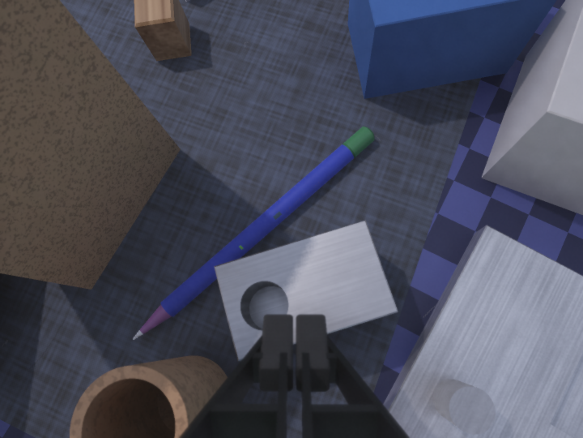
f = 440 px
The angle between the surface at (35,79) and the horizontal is 90°.
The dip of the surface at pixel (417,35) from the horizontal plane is 90°.
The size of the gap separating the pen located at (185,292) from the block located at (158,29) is 96 mm.
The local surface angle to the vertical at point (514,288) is 90°.
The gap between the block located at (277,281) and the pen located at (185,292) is 5 mm.
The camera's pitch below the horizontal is 75°.
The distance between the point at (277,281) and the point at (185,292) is 56 mm.
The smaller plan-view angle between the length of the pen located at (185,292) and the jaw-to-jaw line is 42°.
